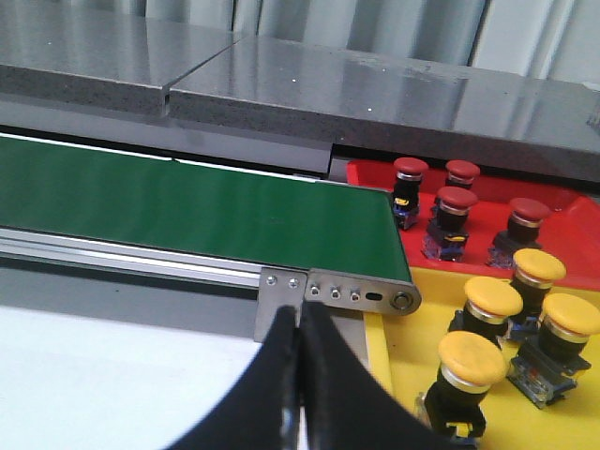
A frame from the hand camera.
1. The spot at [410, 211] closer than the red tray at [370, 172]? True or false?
True
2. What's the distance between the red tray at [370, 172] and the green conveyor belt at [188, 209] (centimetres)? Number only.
31.7
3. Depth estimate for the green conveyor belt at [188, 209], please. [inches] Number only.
14.8
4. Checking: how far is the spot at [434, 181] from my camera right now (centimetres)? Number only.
62.2
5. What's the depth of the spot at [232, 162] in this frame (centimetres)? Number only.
64.9
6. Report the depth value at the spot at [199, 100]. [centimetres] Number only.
59.7
